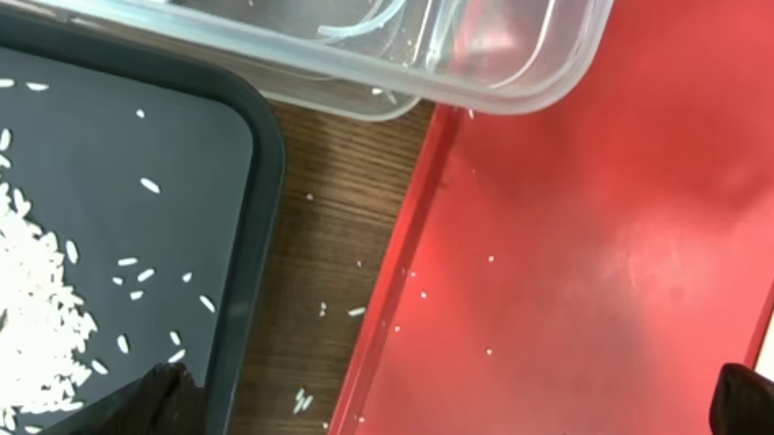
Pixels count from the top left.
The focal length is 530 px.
the black tray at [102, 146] offset from gripper (L/R):
left by 11 cm
the black tray along-axis offset from the jaw tips:
9 cm
